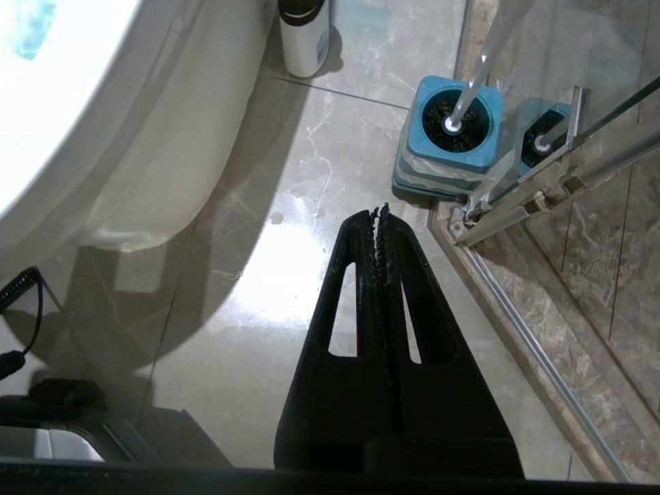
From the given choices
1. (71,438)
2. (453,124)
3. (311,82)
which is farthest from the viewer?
(311,82)

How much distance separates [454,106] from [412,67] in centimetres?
21.1

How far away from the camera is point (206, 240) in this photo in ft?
2.00

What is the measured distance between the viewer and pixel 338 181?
0.63 m

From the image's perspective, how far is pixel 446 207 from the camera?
1.933 ft

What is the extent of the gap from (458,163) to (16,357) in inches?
21.28

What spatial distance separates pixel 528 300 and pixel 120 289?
537 millimetres

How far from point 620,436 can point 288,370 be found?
422 mm

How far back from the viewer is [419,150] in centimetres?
48.1

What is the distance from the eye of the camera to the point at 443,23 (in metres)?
0.69

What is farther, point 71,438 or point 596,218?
point 596,218

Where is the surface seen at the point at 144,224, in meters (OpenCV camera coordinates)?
(-0.225, -0.028, 0.530)

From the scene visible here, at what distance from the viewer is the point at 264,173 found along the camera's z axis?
626 millimetres

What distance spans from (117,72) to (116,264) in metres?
0.40

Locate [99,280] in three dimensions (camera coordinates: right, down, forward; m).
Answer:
(-0.316, 0.045, 0.597)

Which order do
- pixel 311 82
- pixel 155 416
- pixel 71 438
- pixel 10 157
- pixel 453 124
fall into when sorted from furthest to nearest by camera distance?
pixel 311 82, pixel 155 416, pixel 453 124, pixel 71 438, pixel 10 157

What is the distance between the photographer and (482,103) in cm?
48.2

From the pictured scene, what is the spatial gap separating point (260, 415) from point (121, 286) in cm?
25.5

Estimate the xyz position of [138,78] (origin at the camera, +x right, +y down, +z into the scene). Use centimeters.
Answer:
(-12.3, -10.8, 28.0)

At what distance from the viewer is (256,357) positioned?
0.59 metres

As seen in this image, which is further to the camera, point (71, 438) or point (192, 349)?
point (192, 349)

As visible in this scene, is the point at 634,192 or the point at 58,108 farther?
the point at 634,192

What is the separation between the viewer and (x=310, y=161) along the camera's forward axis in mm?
634
